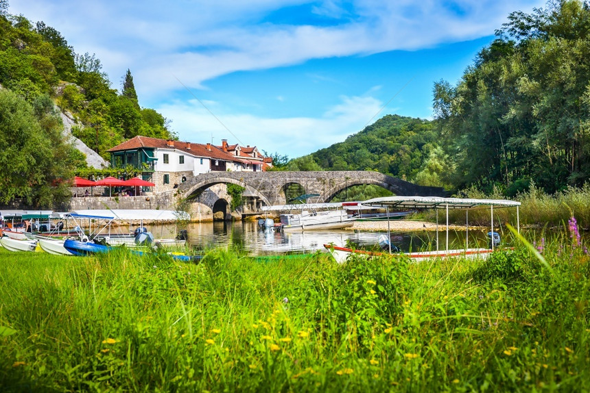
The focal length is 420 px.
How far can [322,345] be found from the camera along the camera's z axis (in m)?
3.16

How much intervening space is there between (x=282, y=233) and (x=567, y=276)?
75.8 ft

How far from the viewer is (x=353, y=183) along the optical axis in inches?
1518

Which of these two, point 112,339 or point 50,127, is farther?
point 50,127

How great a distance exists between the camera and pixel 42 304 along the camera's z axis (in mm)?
3764

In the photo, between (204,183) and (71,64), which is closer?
(204,183)

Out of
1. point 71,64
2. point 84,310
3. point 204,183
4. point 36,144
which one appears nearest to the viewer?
point 84,310

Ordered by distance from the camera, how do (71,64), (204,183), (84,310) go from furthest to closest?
(71,64) → (204,183) → (84,310)

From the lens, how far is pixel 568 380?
2.01m

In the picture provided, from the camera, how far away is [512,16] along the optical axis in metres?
27.6

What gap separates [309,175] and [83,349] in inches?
1459

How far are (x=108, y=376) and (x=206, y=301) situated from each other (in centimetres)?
166

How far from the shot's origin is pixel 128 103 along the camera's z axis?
55.0 meters

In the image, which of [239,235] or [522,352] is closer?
[522,352]

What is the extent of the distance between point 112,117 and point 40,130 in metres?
27.6

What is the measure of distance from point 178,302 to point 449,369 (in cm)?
228

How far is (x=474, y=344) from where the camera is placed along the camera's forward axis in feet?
9.77

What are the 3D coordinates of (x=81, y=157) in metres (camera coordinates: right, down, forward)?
(-20.54, -3.79, 40.22)

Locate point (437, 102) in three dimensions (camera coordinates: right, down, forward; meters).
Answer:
(10.50, -6.96, 30.86)

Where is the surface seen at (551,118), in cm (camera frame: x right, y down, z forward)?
(1312, -398, 2138)

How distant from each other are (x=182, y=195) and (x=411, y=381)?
3859cm

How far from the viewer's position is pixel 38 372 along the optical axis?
2.67 m

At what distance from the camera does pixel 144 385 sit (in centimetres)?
261
